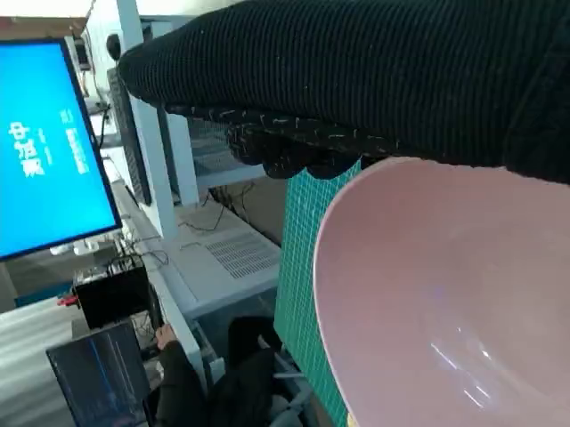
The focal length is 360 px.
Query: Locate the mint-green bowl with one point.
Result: I can't answer that: there isn't a mint-green bowl in the photo.
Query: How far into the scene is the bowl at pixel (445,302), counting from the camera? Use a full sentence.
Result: The z-distance from the camera to the bowl at pixel (445,302) is 19.2 centimetres.
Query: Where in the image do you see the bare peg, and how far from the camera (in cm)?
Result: This image doesn't seem to have a bare peg in it.
